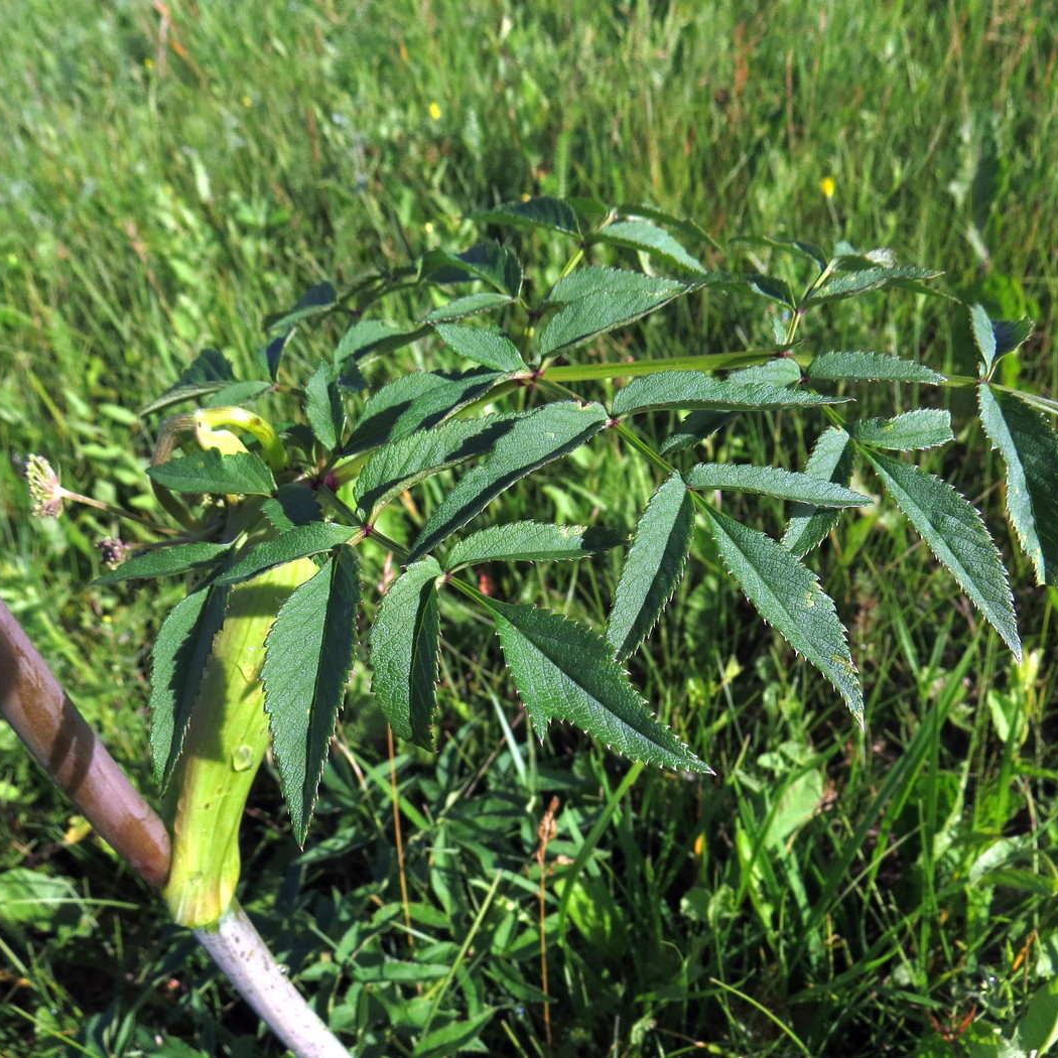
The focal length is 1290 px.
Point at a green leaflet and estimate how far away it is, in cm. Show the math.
Pixel: (309, 677)
Endpoints: (298, 843), (344, 547)
Apparent size = sqrt((344 - 298)**2 + (843 - 547)**2) = 300 px
Actual size ~ 5.5 cm
Distance = focal length * actual size / apparent size = 1290 * 5.5 / 300 = 23.6 cm
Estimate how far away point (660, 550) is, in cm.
24.8
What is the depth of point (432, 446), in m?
0.251
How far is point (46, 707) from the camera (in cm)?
26.3
